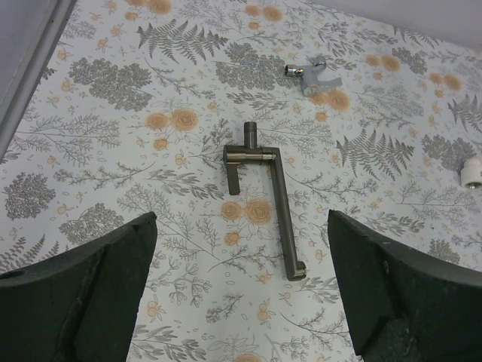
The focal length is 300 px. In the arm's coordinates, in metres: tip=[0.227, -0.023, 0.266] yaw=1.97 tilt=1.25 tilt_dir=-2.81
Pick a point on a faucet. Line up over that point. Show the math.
Faucet: at (236, 154)
Spot straight below the gripper: (201, 269)
Error right in the picture ≈ 0.039 m
Error up in the picture ≈ 0.156 m
Picture right, in the arm's axes = (cos(yaw), sin(yaw)) = (cos(1.97), sin(1.97)) = (-0.389, 0.921)
Picture up, in the arm's axes = (-sin(yaw), cos(yaw)) = (-0.921, -0.389)
Move = error right × picture right + error up × picture up = 0.039 × (-0.389, 0.921) + 0.156 × (-0.921, -0.389) = (-0.159, -0.025) m
New position = tip + move = (0.227, -0.023) + (-0.159, -0.025) = (0.068, -0.048) m
Length of the move = √((-0.159)² + (-0.025)²) = 0.161 m
Lined up already (within 0.02 m)? 0.161 ≥ 0.02, so no
